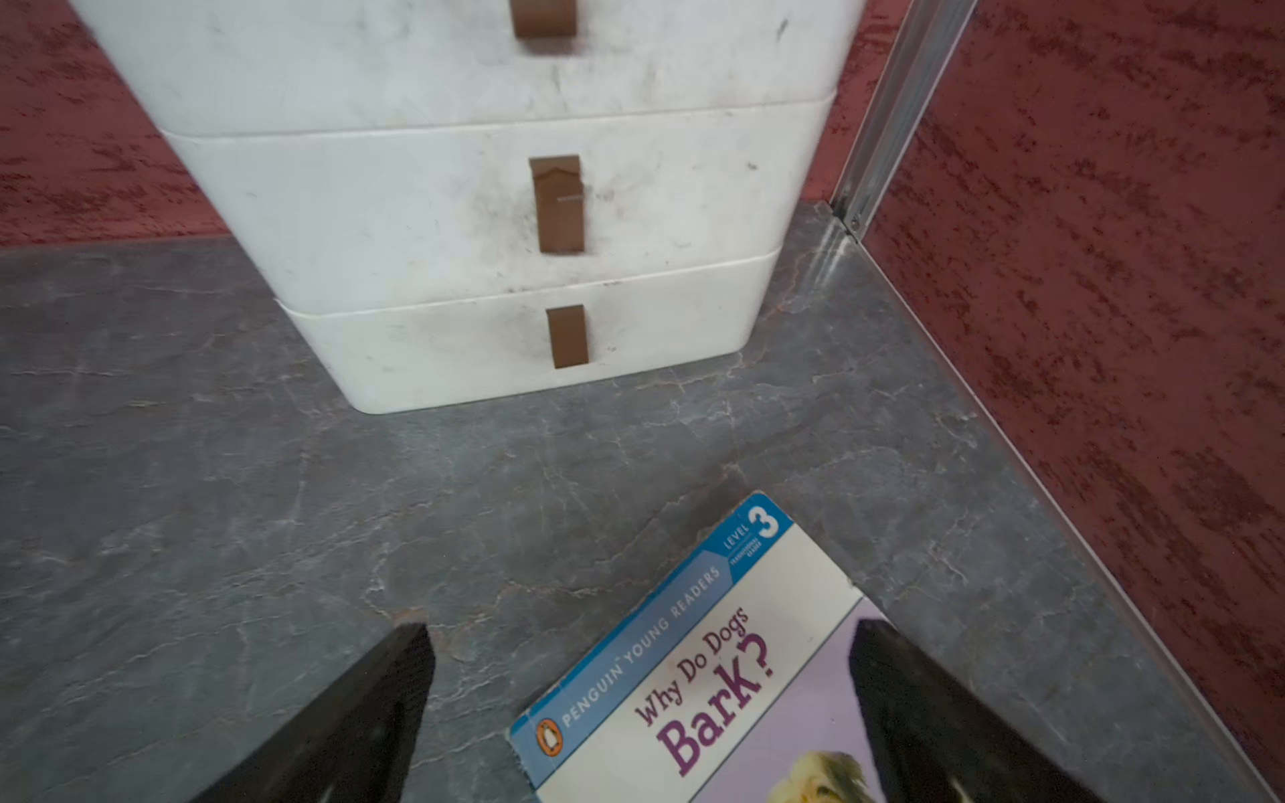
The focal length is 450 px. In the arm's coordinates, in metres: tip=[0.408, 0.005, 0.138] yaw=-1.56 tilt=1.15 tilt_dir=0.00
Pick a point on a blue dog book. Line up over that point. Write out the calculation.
Blue dog book: pixel (695, 682)
Spot straight below the gripper: (629, 719)
Error right in the picture ≈ 0.027 m
Error up in the picture ≈ 0.013 m
Picture right, in the arm's axes = (cos(yaw), sin(yaw)) = (cos(-1.56), sin(-1.56)) = (0.011, -1.000)
Picture up, in the arm's axes = (-sin(yaw), cos(yaw)) = (1.000, 0.011)
Move = error right × picture right + error up × picture up = 0.027 × (0.011, -1.000) + 0.013 × (1.000, 0.011) = (0.013, -0.027) m
Target = tip + move = (0.408, 0.005) + (0.013, -0.027) = (0.421, -0.022) m
Length of the move = √(0.013² + (-0.027)²) = 0.030 m
Lined up to begin with (within 0.02 m)? 0.030 ≥ 0.02, so no
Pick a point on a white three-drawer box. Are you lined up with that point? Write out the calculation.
White three-drawer box: pixel (520, 209)
Spot straight below the gripper: (629, 719)
Error right in the picture ≈ -0.051 m
Error up in the picture ≈ 0.162 m
Picture right, in the arm's axes = (cos(yaw), sin(yaw)) = (cos(-1.56), sin(-1.56)) = (0.011, -1.000)
Picture up, in the arm's axes = (-sin(yaw), cos(yaw)) = (1.000, 0.011)
Move = error right × picture right + error up × picture up = -0.051 × (0.011, -1.000) + 0.162 × (1.000, 0.011) = (0.161, 0.053) m
Target = tip + move = (0.408, 0.005) + (0.161, 0.053) = (0.569, 0.058) m
Length of the move = √(0.161² + 0.053²) = 0.169 m
Lined up (within 0.02 m)? 0.169 ≥ 0.02, so no
